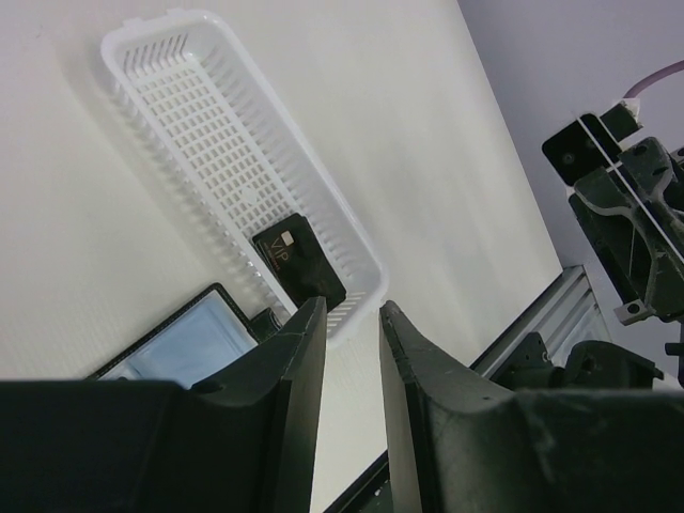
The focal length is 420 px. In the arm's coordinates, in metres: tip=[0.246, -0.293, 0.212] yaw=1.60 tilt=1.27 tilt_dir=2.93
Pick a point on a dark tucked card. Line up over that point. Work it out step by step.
Dark tucked card: at (289, 246)
Going straight down, the gripper lands at: (190, 351)
Offset right in the image ≈ 0.071 m
Offset up in the image ≈ 0.091 m
Image right, in the arm's axes = (cos(yaw), sin(yaw)) = (cos(1.60), sin(1.60)) = (-0.029, 1.000)
Image up, in the arm's axes = (-sin(yaw), cos(yaw)) = (-1.000, -0.029)
Move = offset right · image right + offset up · image up = 0.071 · (-0.029, 1.000) + 0.091 · (-1.000, -0.029) = (-0.093, 0.068) m
New position = tip + move = (0.246, -0.293) + (-0.093, 0.068) = (0.153, -0.225) m
Distance to move = √((-0.093)² + 0.068²) = 0.115 m
Lined up before moving (within 0.02 m)? 0.115 ≥ 0.02, so no
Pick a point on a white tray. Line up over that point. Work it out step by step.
White tray: at (198, 98)
Going straight down, the gripper lands at: (190, 351)
Offset right in the image ≈ -0.018 m
Offset up in the image ≈ 0.202 m
Image right, in the arm's axes = (cos(yaw), sin(yaw)) = (cos(1.60), sin(1.60)) = (-0.029, 1.000)
Image up, in the arm's axes = (-sin(yaw), cos(yaw)) = (-1.000, -0.029)
Move = offset right · image right + offset up · image up = -0.018 · (-0.029, 1.000) + 0.202 · (-1.000, -0.029) = (-0.201, -0.024) m
New position = tip + move = (0.246, -0.293) + (-0.201, -0.024) = (0.045, -0.317) m
Distance to move = √((-0.201)² + (-0.024)²) = 0.202 m
Lined up before moving (within 0.02 m)? 0.202 ≥ 0.02, so no
